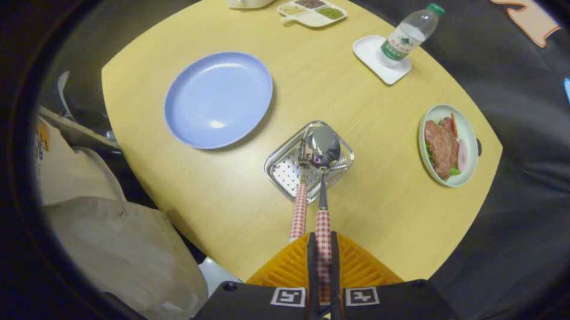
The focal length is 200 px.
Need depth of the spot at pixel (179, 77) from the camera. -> Around 12.6 inches.
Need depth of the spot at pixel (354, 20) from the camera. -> Around 14.8 inches.
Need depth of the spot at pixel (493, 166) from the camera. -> Around 12.4 inches.
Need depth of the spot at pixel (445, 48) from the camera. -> Around 13.3 inches.
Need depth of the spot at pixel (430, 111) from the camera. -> Around 12.2 inches.
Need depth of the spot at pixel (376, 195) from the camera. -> Around 12.9 inches.
